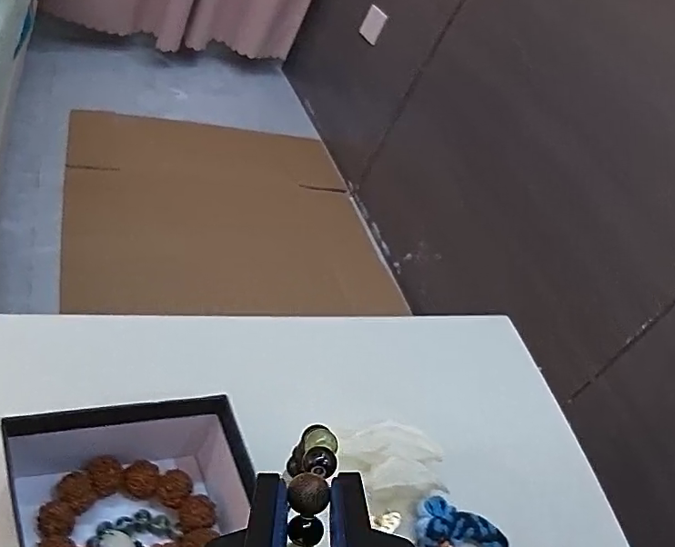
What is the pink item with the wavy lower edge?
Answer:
It is a curtain.
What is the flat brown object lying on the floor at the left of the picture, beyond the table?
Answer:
It is a flattened sheet of cardboard.
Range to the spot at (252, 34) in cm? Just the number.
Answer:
157.8
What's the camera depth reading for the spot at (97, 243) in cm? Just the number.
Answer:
94.8
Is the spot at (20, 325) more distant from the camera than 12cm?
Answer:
yes
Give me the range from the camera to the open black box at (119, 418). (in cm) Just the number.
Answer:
21.9
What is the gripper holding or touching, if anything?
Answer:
A dark beaded bracelet.
